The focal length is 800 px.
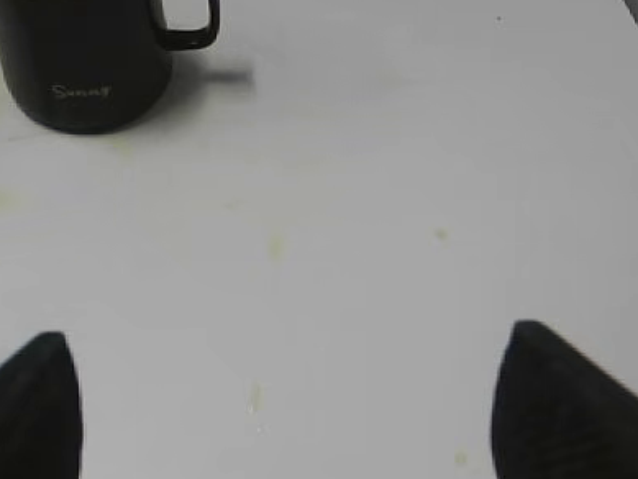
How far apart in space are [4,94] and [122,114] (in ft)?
0.239

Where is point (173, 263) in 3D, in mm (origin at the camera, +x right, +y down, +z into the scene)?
(-68, 11, 371)

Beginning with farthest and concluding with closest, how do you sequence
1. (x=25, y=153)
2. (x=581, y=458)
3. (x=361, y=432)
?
(x=25, y=153)
(x=361, y=432)
(x=581, y=458)

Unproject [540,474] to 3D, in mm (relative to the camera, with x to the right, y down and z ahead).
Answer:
(29, 30, 106)

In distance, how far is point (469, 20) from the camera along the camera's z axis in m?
0.489

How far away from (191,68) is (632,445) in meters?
0.399

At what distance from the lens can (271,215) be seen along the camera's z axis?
0.390 metres

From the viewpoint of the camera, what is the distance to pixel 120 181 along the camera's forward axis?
0.399 meters

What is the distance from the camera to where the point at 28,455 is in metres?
0.098

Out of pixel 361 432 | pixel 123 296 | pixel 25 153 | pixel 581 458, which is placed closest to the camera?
pixel 581 458

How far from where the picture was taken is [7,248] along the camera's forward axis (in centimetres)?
37.1

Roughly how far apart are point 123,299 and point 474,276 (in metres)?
0.160

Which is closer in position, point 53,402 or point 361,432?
point 53,402

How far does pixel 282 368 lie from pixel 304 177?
0.354ft

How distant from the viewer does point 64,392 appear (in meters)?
0.111

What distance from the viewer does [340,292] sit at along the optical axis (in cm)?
36.6

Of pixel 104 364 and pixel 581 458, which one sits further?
pixel 104 364

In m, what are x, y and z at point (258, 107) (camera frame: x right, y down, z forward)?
(-0.033, -0.072, 0.435)

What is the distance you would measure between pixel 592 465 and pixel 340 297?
0.273 metres

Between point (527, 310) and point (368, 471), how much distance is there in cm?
10.6

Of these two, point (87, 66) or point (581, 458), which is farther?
point (87, 66)

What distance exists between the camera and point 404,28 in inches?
18.99

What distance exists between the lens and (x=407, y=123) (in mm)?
433
